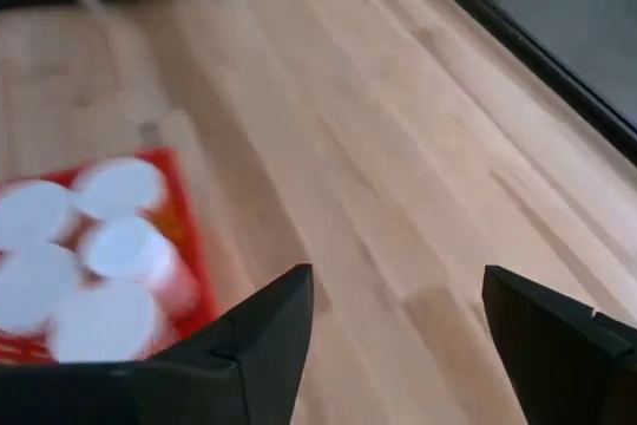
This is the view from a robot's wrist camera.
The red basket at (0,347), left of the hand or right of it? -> Left.
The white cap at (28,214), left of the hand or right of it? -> Left.
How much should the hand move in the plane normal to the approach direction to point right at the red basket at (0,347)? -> Left by 19.5 cm and down by 7.4 cm.
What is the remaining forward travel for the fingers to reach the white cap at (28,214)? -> 9.9 cm.
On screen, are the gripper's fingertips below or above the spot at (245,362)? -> Above.
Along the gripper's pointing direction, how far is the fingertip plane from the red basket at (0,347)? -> 5.8 cm.
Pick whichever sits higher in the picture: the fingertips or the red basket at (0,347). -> The fingertips.
